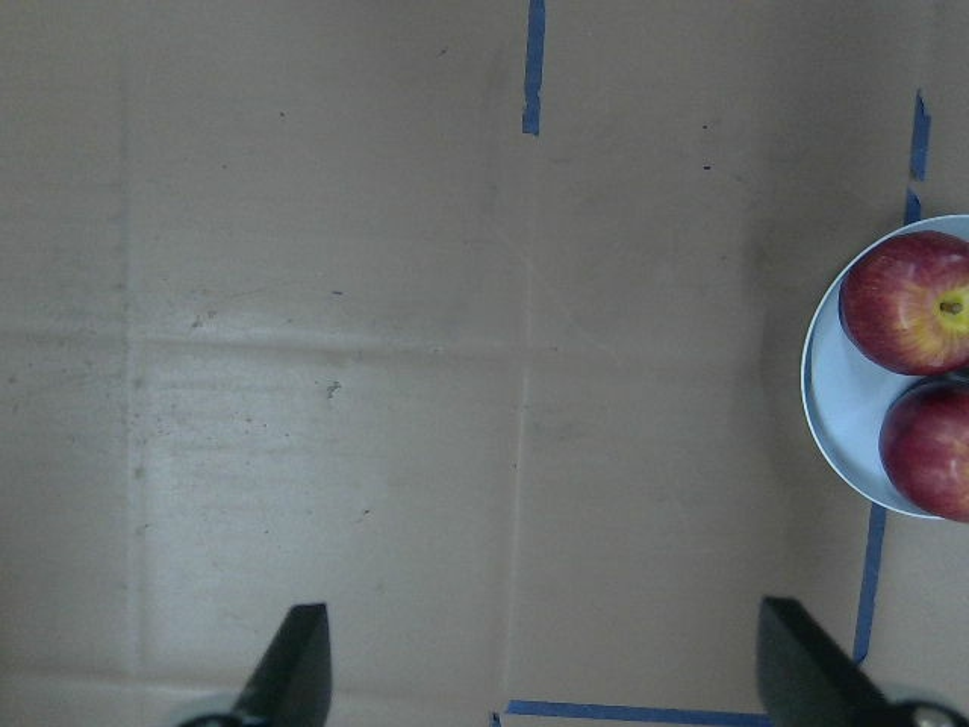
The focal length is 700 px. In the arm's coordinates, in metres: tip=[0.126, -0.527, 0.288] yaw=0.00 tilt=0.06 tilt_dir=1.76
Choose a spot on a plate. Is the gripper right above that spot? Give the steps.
Plate: at (836, 417)
Spot straight below the gripper: (516, 435)
Gap right in the picture ≈ 0.198 m
Gap up in the picture ≈ 0.009 m
Picture right, in the arm's axes = (cos(yaw), sin(yaw)) = (cos(0.00), sin(0.00)) = (1.000, 0.000)
Picture up, in the arm's axes = (-sin(yaw), cos(yaw)) = (0.000, 1.000)
Move = gap right · picture right + gap up · picture up = 0.198 · (1.000, 0.000) + 0.009 · (0.000, 1.000) = (0.198, 0.009) m
Goal = tip + move = (0.126, -0.527) + (0.198, 0.009) = (0.324, -0.518) m
Length of the move = √(0.198² + 0.009²) = 0.198 m
Lined up (within 0.02 m)? 0.198 ≥ 0.02, so no
